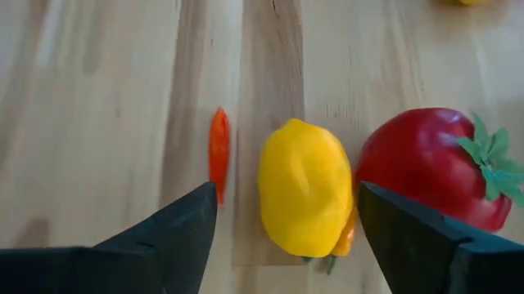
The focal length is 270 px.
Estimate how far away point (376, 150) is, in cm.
13.1
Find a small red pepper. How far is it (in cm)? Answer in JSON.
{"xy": [219, 153], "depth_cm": 15.7}
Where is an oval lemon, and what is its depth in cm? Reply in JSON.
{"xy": [304, 187], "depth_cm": 11.9}
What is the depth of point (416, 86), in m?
0.189
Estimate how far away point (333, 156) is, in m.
0.125
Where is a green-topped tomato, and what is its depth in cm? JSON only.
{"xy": [432, 167], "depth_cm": 10.9}
